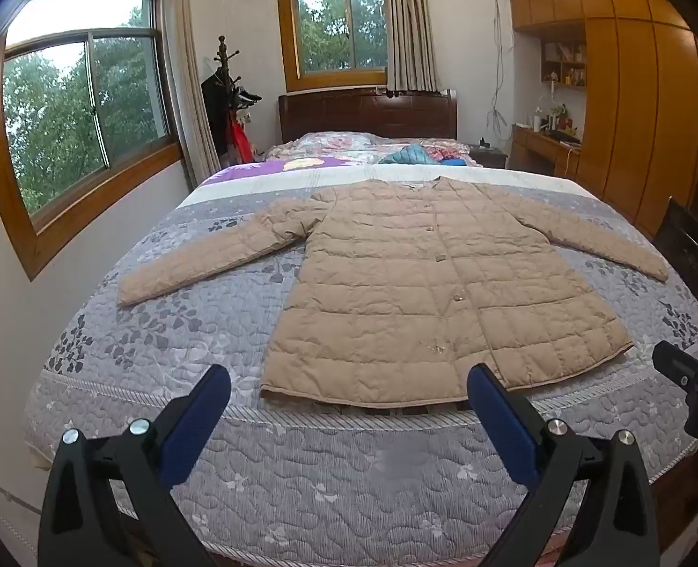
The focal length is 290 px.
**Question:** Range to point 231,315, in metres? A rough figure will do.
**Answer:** 0.39 m

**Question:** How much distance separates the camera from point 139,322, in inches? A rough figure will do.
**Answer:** 15 in

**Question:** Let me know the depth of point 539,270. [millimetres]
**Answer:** 394 mm

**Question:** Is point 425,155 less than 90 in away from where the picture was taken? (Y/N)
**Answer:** Y

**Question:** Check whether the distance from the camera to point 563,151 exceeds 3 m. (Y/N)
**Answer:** N

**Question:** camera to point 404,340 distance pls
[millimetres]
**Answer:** 317 mm

